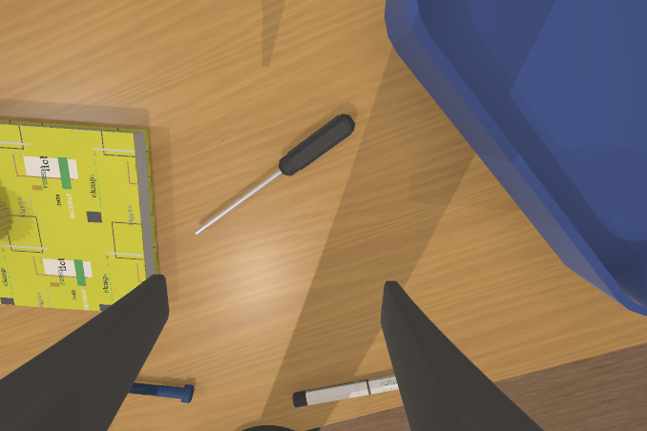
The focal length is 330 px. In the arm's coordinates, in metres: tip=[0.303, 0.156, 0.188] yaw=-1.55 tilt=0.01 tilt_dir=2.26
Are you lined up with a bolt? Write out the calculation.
Bolt: at (164, 391)
Where the gripper would land: (292, 193)
Error right in the picture ~ -0.097 m
Error up in the picture ~ -0.165 m
Picture right, in the arm's axes = (cos(yaw), sin(yaw)) = (cos(-1.55), sin(-1.55)) = (0.021, -1.000)
Picture up, in the arm's axes = (-sin(yaw), cos(yaw)) = (1.000, 0.021)
Move = error right * picture right + error up * picture up = -0.097 * (0.021, -1.000) + (-0.165) * (1.000, 0.021) = (-0.167, 0.094) m
Target = tip + move = (0.303, 0.156) + (-0.167, 0.094) = (0.136, 0.250) m
Distance to move = sqrt((-0.167)**2 + 0.094**2) = 0.192 m
Lined up (within 0.02 m)? 0.192 >= 0.02, so no
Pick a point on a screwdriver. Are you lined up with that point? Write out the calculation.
Screwdriver: at (300, 156)
Where the gripper would land: (292, 193)
Error right in the picture ~ 0.005 m
Error up in the picture ~ 0.027 m
Picture right, in the arm's axes = (cos(yaw), sin(yaw)) = (cos(-1.55), sin(-1.55)) = (0.021, -1.000)
Picture up, in the arm's axes = (-sin(yaw), cos(yaw)) = (1.000, 0.021)
Move = error right * picture right + error up * picture up = 0.005 * (0.021, -1.000) + 0.027 * (1.000, 0.021) = (0.027, -0.004) m
Target = tip + move = (0.303, 0.156) + (0.027, -0.004) = (0.330, 0.152) m
Distance to move = sqrt(0.027**2 + (-0.004)**2) = 0.027 m
Lined up (within 0.02 m)? 0.027 >= 0.02, so no
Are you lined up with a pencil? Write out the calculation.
Pencil: at (344, 391)
Where the gripper would land: (292, 193)
Error right in the picture ~ 0.044 m
Error up in the picture ~ -0.158 m
Picture right, in the arm's axes = (cos(yaw), sin(yaw)) = (cos(-1.55), sin(-1.55)) = (0.021, -1.000)
Picture up, in the arm's axes = (-sin(yaw), cos(yaw)) = (1.000, 0.021)
Move = error right * picture right + error up * picture up = 0.044 * (0.021, -1.000) + (-0.158) * (1.000, 0.021) = (-0.157, -0.047) m
Target = tip + move = (0.303, 0.156) + (-0.157, -0.047) = (0.146, 0.109) m
Distance to move = sqrt((-0.157)**2 + (-0.047)**2) = 0.164 m
Lined up (within 0.02 m)? 0.164 >= 0.02, so no
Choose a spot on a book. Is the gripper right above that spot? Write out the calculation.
Book: at (60, 213)
Where the gripper would land: (292, 193)
Error right in the picture ~ -0.144 m
Error up in the picture ~ -0.013 m
Picture right, in the arm's axes = (cos(yaw), sin(yaw)) = (cos(-1.55), sin(-1.55)) = (0.021, -1.000)
Picture up, in the arm's axes = (-sin(yaw), cos(yaw)) = (1.000, 0.021)
Move = error right * picture right + error up * picture up = -0.144 * (0.021, -1.000) + (-0.013) * (1.000, 0.021) = (-0.016, 0.144) m
Target = tip + move = (0.303, 0.156) + (-0.016, 0.144) = (0.287, 0.300) m
Distance to move = sqrt((-0.016)**2 + 0.144**2) = 0.145 m
Lined up (within 0.02 m)? 0.145 >= 0.02, so no
